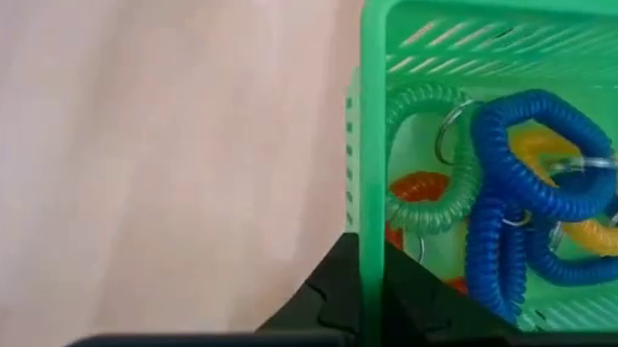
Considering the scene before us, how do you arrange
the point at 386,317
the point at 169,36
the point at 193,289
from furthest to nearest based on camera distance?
the point at 169,36, the point at 193,289, the point at 386,317

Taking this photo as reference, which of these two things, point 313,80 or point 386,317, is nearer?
point 386,317

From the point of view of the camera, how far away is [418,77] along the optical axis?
0.16m

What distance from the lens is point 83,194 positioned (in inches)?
11.04

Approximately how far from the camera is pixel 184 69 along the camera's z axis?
1.086ft

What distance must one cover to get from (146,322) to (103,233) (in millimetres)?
70

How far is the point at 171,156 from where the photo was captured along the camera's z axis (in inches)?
12.26

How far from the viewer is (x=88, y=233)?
0.28 meters

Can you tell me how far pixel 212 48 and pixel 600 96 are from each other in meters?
0.29

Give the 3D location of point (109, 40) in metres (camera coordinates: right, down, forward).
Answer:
(-0.154, -0.102, 0.311)

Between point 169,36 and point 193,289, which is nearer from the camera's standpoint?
point 193,289

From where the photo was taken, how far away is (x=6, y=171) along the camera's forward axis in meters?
0.27

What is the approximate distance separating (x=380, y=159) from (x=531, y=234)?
107mm

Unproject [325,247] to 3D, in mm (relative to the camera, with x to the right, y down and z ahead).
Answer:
(15, 67, 350)

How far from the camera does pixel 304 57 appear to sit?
1.261 ft

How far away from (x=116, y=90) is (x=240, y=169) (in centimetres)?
11.0

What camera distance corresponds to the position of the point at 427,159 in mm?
164

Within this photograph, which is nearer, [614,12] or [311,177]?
[614,12]

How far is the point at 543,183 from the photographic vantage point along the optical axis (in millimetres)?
131

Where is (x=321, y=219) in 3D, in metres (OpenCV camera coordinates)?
(0.011, 0.042, 0.353)

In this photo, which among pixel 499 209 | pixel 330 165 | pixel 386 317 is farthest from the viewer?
pixel 330 165

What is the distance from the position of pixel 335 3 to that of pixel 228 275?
0.30 meters

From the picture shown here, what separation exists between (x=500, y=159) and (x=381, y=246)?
0.08m
